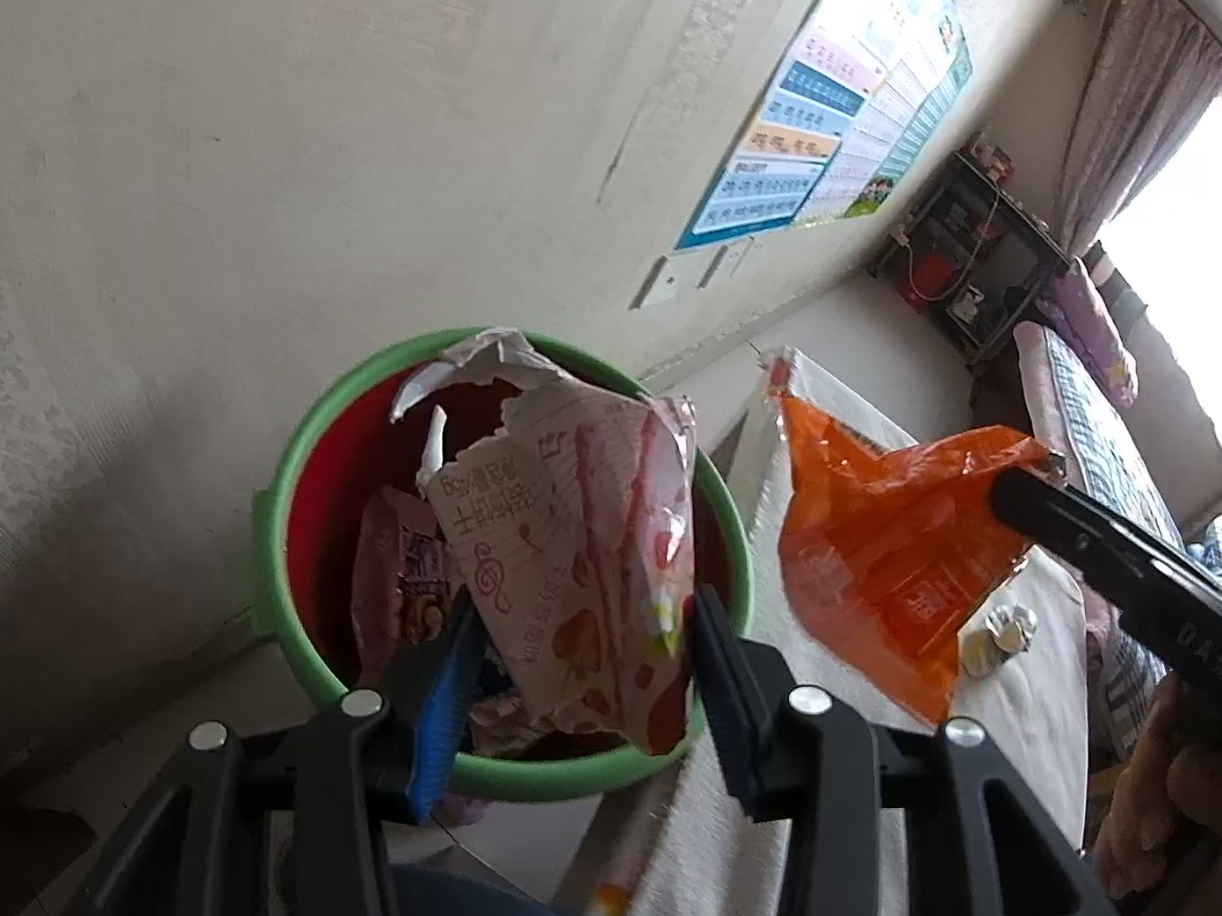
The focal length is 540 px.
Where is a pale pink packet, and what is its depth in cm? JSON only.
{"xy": [565, 516], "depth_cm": 10.9}
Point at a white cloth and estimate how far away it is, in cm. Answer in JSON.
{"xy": [702, 909], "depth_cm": 18.7}
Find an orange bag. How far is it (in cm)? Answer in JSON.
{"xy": [892, 548], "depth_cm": 14.5}
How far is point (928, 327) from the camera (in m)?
2.02
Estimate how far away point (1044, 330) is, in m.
1.44
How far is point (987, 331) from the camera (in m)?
1.93
